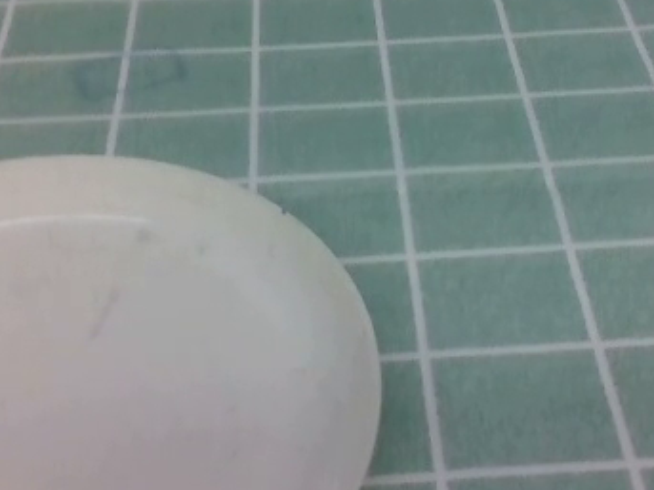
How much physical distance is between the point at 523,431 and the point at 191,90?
0.590 feet

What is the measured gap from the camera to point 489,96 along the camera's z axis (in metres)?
0.405

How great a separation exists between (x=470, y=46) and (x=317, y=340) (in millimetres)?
158

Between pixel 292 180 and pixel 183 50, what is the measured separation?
0.084 metres

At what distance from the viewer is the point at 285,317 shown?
32.6 cm

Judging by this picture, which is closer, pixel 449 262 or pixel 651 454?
pixel 651 454

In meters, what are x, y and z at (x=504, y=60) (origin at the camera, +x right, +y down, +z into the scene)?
(0.065, -0.068, 0.419)

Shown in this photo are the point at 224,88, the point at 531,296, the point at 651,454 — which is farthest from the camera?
the point at 224,88

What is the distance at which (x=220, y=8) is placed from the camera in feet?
1.466

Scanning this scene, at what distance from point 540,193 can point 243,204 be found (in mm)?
97

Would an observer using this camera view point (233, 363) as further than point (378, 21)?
No

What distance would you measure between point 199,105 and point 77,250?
79mm

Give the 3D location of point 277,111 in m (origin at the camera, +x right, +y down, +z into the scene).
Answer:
(-0.017, -0.047, 0.401)

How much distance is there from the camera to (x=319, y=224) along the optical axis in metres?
0.362

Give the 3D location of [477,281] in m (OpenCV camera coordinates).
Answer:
(0.045, 0.011, 0.343)

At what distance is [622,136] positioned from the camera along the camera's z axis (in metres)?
0.388

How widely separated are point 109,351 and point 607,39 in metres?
0.222

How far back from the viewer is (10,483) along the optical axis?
0.296 m

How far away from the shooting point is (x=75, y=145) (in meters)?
0.390

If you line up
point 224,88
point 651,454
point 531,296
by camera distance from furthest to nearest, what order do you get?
1. point 224,88
2. point 531,296
3. point 651,454

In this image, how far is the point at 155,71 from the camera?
0.419 meters

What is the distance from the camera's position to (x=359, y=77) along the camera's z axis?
41.5 centimetres

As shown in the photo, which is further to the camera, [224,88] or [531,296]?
[224,88]
